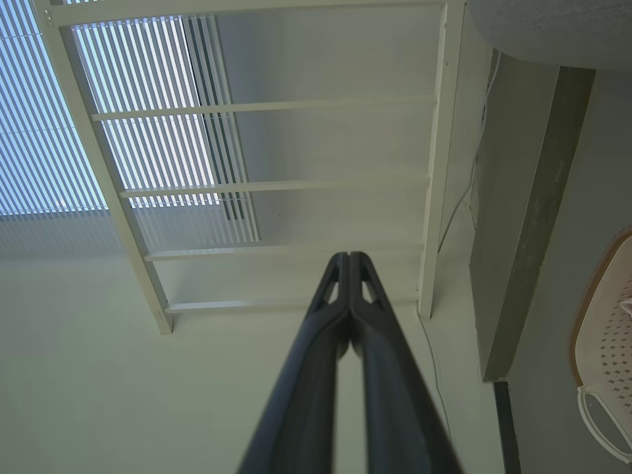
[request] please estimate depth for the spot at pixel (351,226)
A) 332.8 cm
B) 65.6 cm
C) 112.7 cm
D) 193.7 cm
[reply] C)
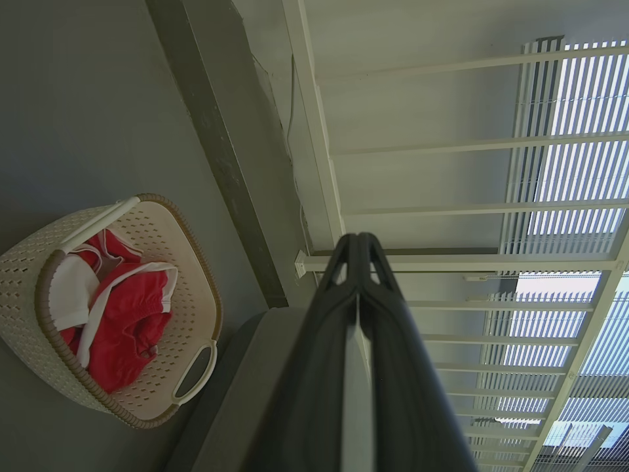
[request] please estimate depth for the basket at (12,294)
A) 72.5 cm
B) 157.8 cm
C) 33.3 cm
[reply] C)
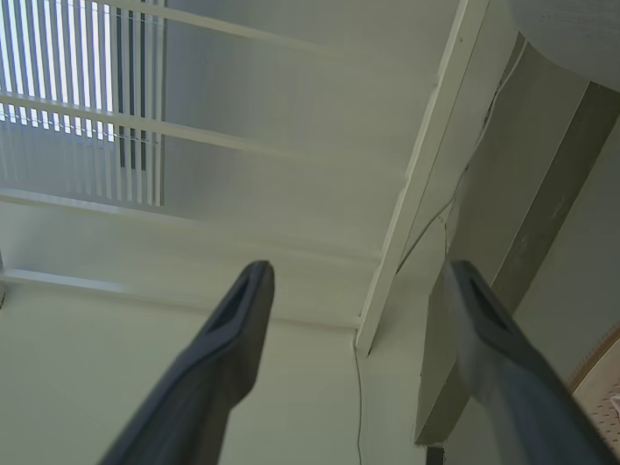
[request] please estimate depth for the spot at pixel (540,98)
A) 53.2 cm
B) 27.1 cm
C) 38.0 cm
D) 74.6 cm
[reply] D)
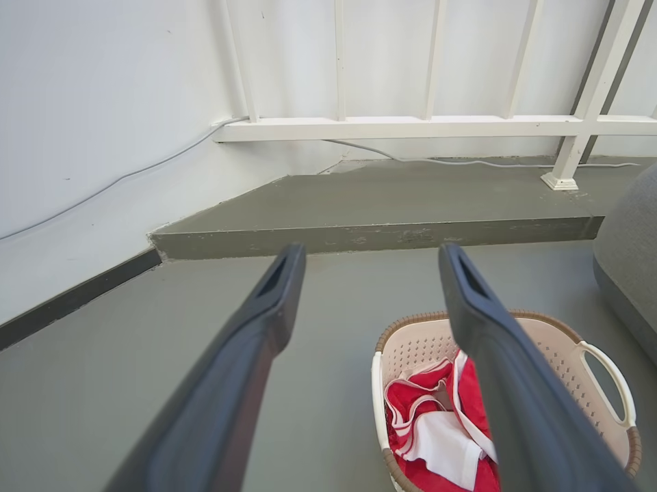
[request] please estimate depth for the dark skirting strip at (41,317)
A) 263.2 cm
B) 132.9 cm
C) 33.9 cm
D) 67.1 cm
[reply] D)
